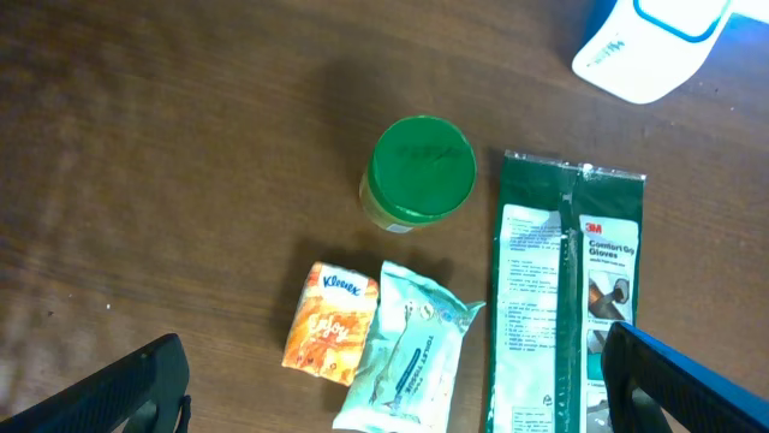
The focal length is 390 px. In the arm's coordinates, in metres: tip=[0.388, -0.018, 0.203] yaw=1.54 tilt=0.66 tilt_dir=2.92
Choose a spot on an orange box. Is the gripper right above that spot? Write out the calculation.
Orange box: at (338, 302)
Spot straight below the gripper: (343, 314)
Gap right in the picture ≈ -0.003 m
Gap up in the picture ≈ 0.009 m
Picture right, in the arm's axes = (cos(yaw), sin(yaw)) = (cos(1.54), sin(1.54)) = (0.031, 1.000)
Picture up, in the arm's axes = (-sin(yaw), cos(yaw)) = (-1.000, 0.031)
Move = gap right · picture right + gap up · picture up = -0.003 · (0.031, 1.000) + 0.009 · (-1.000, 0.031) = (-0.009, -0.003) m
Target = tip + move = (0.388, -0.018) + (-0.009, -0.003) = (0.379, -0.021) m
Length of the move = √((-0.009)² + (-0.003)²) = 0.009 m
Lined up (within 0.02 m)? 0.009 < 0.02, so yes
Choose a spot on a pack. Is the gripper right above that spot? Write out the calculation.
Pack: at (567, 232)
Spot straight below the gripper: (343, 314)
Gap right in the picture ≈ 0.191 m
Gap up in the picture ≈ 0.068 m
Picture right, in the arm's axes = (cos(yaw), sin(yaw)) = (cos(1.54), sin(1.54)) = (0.031, 1.000)
Picture up, in the arm's axes = (-sin(yaw), cos(yaw)) = (-1.000, 0.031)
Move = gap right · picture right + gap up · picture up = 0.191 · (0.031, 1.000) + 0.068 · (-1.000, 0.031) = (-0.062, 0.193) m
Target = tip + move = (0.388, -0.018) + (-0.062, 0.193) = (0.326, 0.175) m
Length of the move = √((-0.062)² + 0.193²) = 0.203 m
Lined up (within 0.02 m)? 0.203 ≥ 0.02, so no
